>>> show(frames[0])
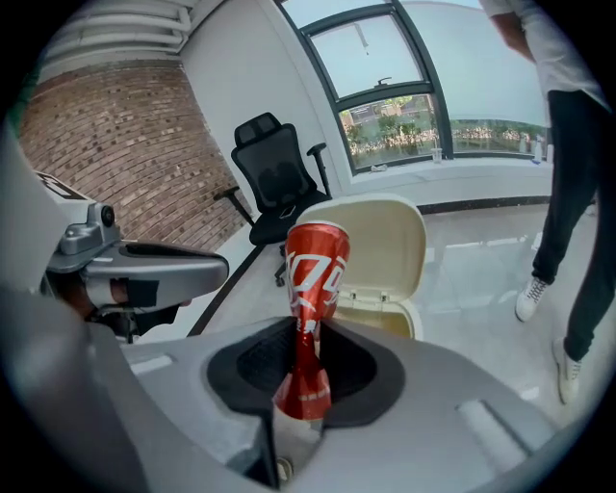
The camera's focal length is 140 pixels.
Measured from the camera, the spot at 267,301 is 0.95 m away.
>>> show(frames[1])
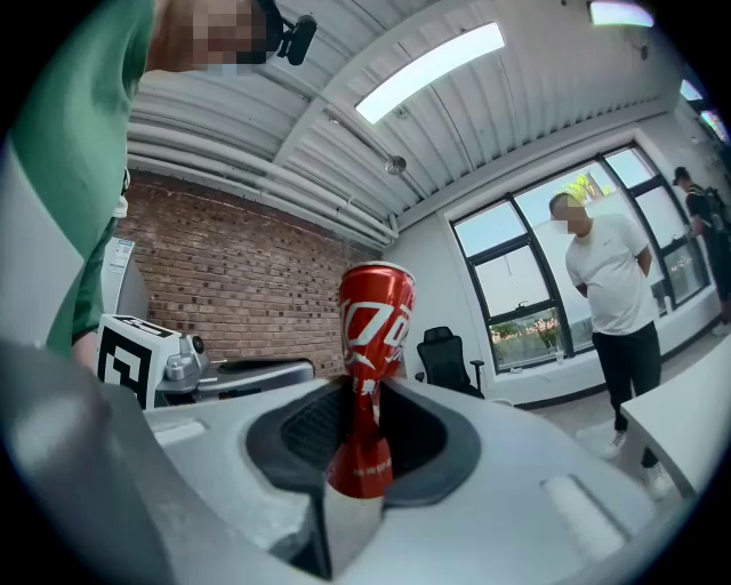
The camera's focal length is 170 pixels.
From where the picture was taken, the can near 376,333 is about 0.10 m away.
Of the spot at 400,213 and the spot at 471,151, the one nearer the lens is the spot at 471,151.
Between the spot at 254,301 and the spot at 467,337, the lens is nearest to the spot at 254,301.
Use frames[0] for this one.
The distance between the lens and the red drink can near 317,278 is 0.10 m.
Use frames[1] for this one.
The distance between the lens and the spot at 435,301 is 2.13 m.
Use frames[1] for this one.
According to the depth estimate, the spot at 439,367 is 1.72 m from the camera.
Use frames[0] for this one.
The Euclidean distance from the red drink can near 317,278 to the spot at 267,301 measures 0.98 m.
